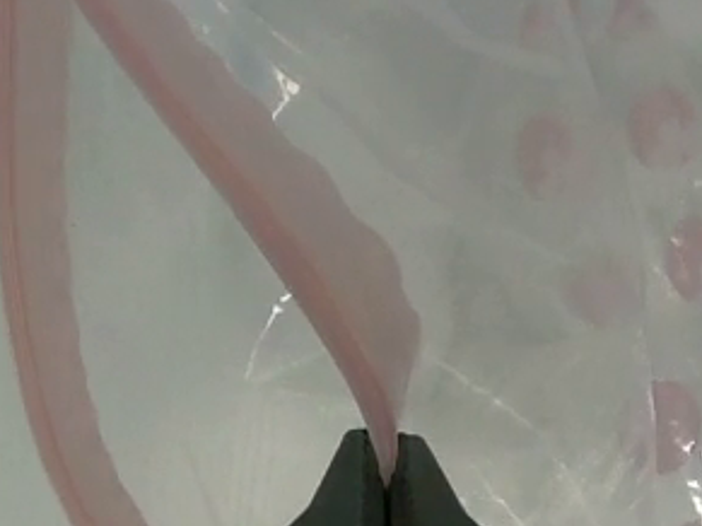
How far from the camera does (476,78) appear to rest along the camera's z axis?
1.057 feet

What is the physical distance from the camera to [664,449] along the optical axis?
318 mm

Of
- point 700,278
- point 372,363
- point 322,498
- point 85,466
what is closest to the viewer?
point 322,498

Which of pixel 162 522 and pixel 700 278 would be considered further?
pixel 162 522

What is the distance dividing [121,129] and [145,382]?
94 millimetres

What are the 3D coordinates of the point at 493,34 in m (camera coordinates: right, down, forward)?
(0.048, -0.076, 0.320)

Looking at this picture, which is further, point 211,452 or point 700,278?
point 211,452

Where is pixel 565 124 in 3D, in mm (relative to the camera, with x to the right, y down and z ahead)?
(72, -46, 316)

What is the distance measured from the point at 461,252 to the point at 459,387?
0.049 m

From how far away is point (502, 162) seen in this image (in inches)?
12.68

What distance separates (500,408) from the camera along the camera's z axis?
1.088ft

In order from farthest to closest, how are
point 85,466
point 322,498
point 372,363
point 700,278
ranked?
point 85,466
point 372,363
point 700,278
point 322,498

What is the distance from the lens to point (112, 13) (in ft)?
1.149

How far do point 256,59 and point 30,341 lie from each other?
0.459 ft

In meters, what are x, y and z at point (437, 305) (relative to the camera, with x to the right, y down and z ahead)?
(0.031, 0.015, 0.333)

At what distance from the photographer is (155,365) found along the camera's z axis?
0.358 metres

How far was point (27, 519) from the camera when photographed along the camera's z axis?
37.8 centimetres

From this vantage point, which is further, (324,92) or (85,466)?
(85,466)

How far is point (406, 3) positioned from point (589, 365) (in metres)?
0.138

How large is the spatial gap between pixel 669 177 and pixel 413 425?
0.124 m

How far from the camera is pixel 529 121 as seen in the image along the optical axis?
0.319 m

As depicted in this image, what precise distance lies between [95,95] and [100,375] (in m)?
0.104

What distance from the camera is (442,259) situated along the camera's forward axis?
330mm
